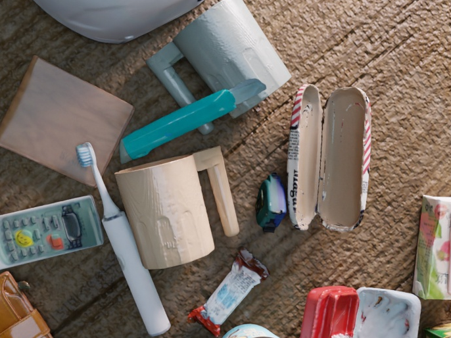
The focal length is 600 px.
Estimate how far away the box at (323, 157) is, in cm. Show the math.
Edges: (342, 87), (334, 231)
True span: about 15.8 cm
Span in pixels = sqrt((342 - 334)^2 + (231 - 87)^2) = 144 px
Distance from the camera = focal length * true span / span in pixels = 600 * 15.8 / 144 = 65.8 cm
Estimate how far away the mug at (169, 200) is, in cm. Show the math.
Edges: (129, 222), (232, 197)
True span: about 11.3 cm
Span in pixels = sqrt((232 - 129)^2 + (222 - 197)^2) = 106 px
Distance from the camera = focal length * true span / span in pixels = 600 * 11.3 / 106 = 64.0 cm
